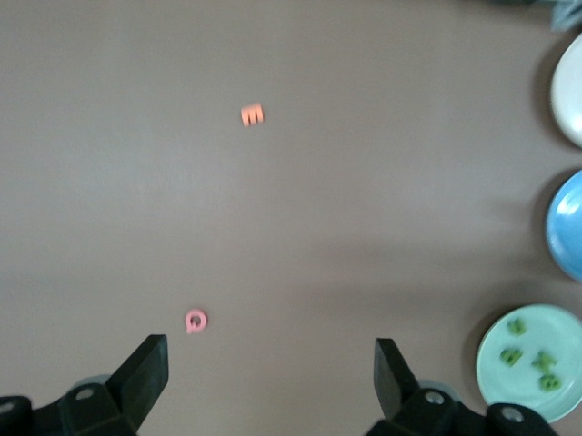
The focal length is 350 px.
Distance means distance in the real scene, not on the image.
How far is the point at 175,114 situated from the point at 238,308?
1.049 ft

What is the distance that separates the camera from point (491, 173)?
577mm

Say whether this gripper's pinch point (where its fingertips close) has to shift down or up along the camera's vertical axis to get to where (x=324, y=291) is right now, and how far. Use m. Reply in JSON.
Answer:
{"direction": "down", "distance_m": 0.050}

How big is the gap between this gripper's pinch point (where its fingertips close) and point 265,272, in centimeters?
40.2

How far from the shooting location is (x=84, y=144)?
1.765 ft

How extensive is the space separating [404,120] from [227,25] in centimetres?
31.3

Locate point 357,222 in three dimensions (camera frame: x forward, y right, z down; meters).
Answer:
(0.568, 0.103, 0.002)

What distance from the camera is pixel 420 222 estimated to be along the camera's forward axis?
57.5 centimetres

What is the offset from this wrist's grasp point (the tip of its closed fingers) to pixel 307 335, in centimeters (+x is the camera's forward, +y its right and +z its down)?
(40.9, 3.3, 12.3)

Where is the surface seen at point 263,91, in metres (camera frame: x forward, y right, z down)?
(0.549, -0.048, -0.204)

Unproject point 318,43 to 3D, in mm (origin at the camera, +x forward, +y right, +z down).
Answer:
(549, 39, -281)

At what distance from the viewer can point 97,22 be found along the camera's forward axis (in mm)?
530

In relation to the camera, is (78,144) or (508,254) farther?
(508,254)

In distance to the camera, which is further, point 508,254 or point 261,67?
point 508,254

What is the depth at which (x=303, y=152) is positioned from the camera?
1.828 ft

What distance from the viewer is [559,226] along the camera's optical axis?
58.0cm

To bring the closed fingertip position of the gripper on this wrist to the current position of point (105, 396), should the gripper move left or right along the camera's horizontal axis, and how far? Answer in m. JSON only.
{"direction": "left", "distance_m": 0.048}

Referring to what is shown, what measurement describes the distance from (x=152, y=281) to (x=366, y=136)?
1.342 ft

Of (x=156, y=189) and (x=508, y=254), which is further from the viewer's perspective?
(x=508, y=254)

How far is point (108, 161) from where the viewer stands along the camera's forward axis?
0.541 m

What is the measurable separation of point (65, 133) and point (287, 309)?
1.444 ft

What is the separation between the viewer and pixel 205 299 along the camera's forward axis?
561 mm

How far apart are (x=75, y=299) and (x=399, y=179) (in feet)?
1.799

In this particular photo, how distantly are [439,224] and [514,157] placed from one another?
168 millimetres

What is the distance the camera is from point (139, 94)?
21.21 inches
